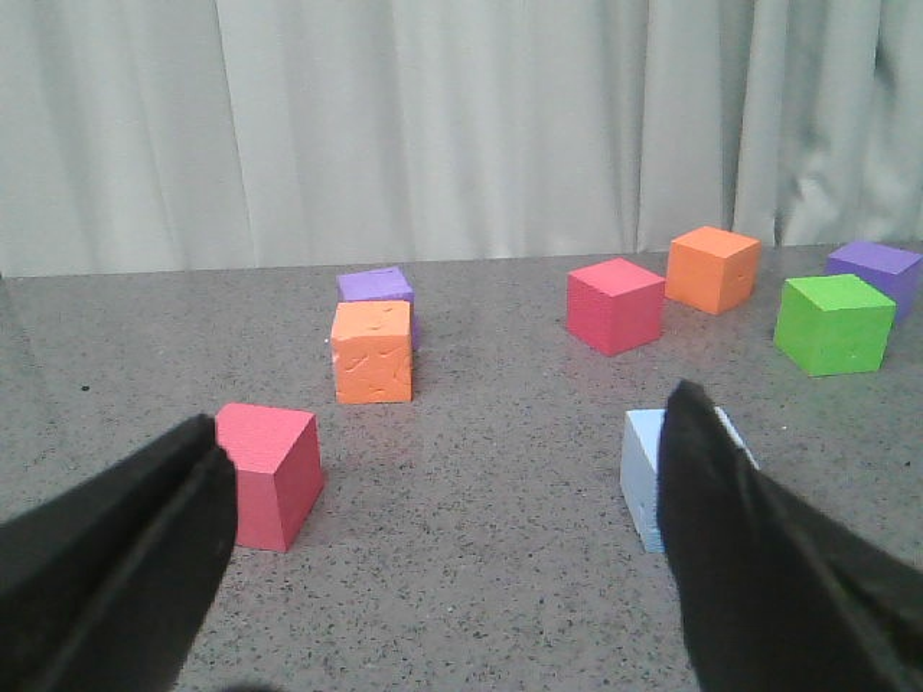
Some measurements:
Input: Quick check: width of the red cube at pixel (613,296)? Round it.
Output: 3 inches
